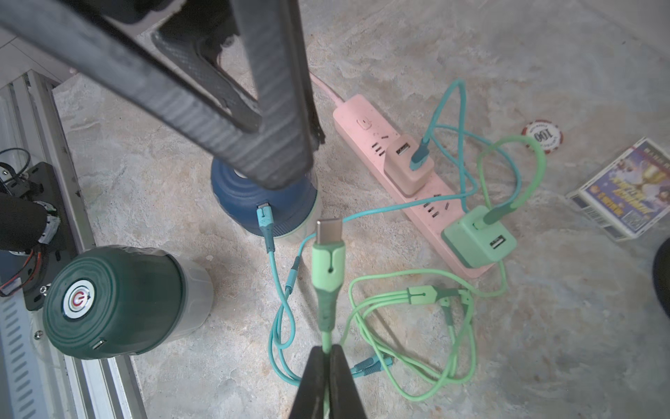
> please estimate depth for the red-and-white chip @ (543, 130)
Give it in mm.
It's roughly 276 mm from the lens.
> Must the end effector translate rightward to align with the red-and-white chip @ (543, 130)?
yes
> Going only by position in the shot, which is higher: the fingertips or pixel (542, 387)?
The fingertips are higher in the shot.
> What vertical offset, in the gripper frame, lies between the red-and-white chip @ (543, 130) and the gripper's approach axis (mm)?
You need 56 mm up.
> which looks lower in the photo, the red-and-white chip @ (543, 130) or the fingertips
In the photo, the fingertips appear lower than the red-and-white chip @ (543, 130).
